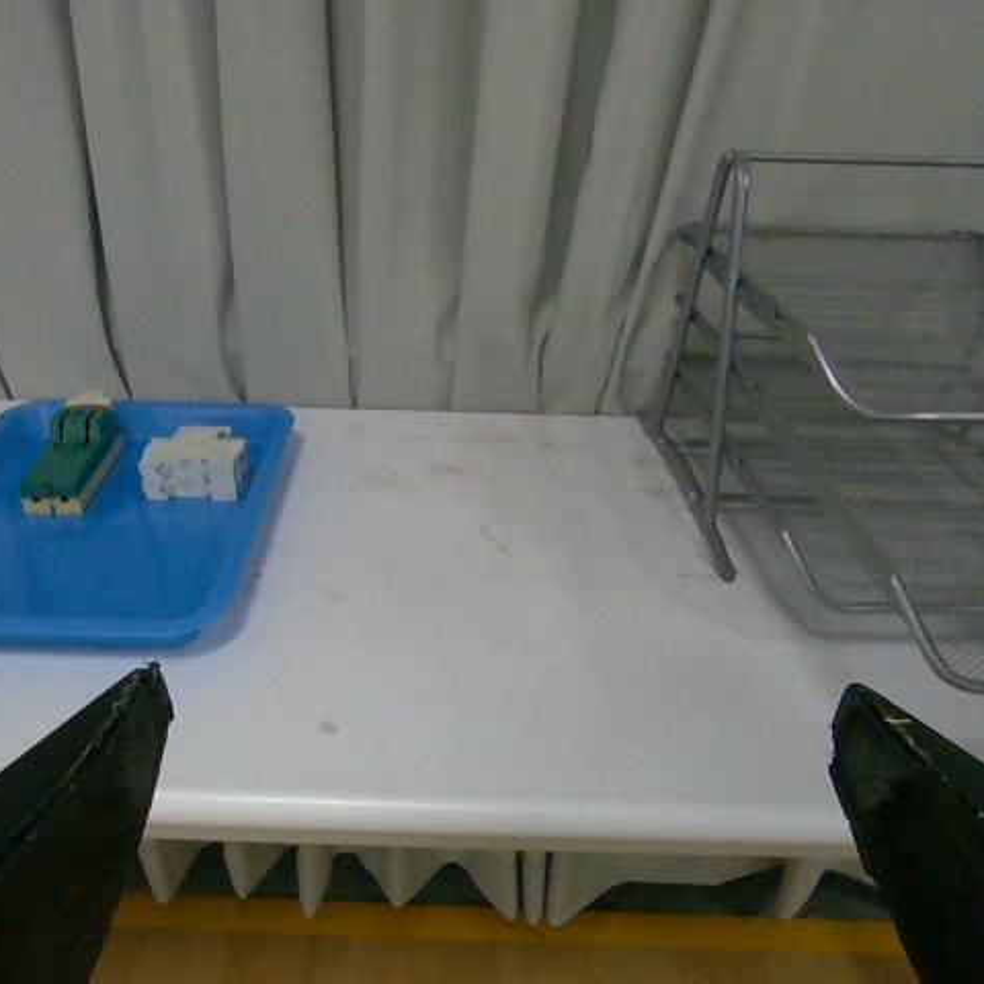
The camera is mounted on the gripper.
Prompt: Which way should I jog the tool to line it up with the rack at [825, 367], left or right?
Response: right

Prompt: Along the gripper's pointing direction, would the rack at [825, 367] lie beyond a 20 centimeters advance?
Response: yes

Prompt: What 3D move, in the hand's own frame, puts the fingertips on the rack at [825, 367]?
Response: right: 21.8 centimeters, down: 9.0 centimeters, forward: 34.8 centimeters

